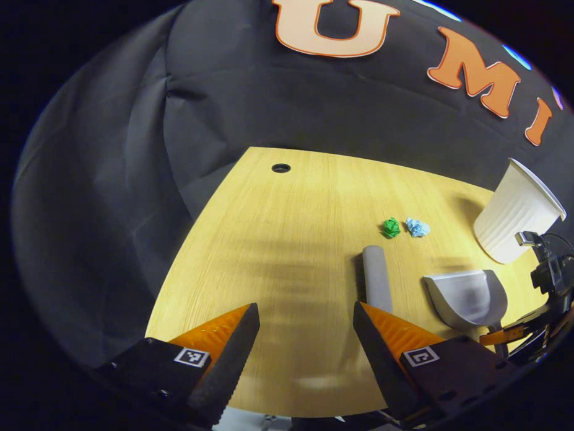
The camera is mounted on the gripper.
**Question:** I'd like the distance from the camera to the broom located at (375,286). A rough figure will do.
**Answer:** 265 mm

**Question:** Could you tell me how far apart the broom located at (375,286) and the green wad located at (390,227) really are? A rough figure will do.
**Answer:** 186 mm

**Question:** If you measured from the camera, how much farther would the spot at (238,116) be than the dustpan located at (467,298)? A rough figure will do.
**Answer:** 297 mm

